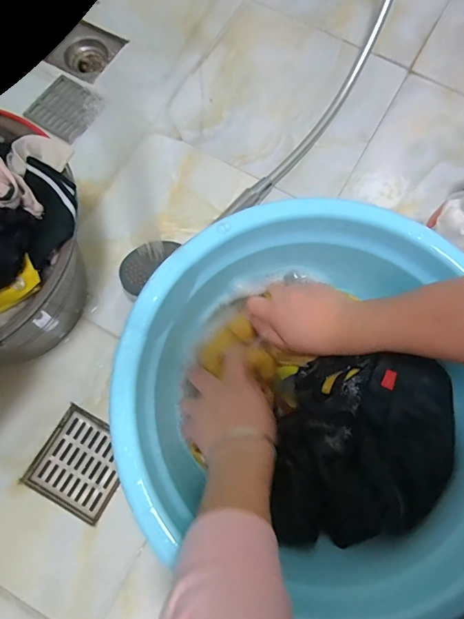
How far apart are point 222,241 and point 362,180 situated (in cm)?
31.5

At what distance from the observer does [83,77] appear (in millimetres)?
670

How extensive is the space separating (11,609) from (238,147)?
2.109ft

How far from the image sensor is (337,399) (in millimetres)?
489

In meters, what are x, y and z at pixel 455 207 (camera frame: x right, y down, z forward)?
(0.240, -0.109, 0.448)

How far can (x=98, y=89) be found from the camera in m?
0.65

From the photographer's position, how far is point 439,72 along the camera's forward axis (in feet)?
2.17

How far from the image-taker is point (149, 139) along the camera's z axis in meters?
0.63

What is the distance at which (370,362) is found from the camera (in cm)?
48.5

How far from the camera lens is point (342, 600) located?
340mm

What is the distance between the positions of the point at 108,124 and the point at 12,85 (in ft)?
0.65

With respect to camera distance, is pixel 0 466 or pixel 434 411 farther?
pixel 0 466

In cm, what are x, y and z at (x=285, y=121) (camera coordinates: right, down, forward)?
(8.1, -28.6, 63.6)

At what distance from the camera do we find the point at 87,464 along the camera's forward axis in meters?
0.50

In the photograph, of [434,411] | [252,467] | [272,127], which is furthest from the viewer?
[272,127]

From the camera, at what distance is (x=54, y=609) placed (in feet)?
1.51

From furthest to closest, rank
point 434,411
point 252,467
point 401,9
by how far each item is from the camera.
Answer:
point 401,9 → point 434,411 → point 252,467

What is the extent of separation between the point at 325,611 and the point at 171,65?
2.440 feet

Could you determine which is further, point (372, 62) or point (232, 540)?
point (372, 62)

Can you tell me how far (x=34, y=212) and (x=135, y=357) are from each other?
0.17 meters

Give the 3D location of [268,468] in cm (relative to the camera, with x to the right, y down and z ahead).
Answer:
(3.2, 14.2, 37.4)

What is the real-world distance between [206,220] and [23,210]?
0.834 feet

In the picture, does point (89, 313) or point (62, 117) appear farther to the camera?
point (62, 117)
